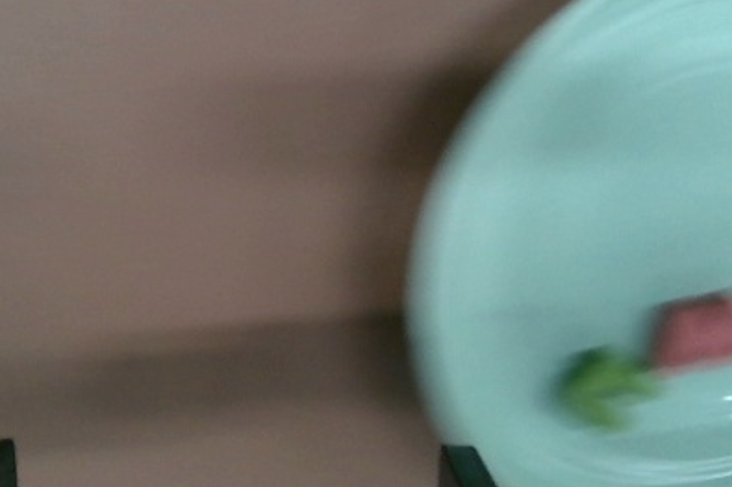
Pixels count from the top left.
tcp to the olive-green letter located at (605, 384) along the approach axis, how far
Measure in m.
0.066 meters.

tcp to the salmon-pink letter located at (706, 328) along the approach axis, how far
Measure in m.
0.065 meters.

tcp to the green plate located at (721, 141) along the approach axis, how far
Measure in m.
0.059 meters.

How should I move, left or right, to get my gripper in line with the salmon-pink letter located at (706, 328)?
Right.

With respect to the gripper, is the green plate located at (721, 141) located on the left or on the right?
Right.

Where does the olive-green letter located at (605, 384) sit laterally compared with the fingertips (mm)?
Right: 117 millimeters.

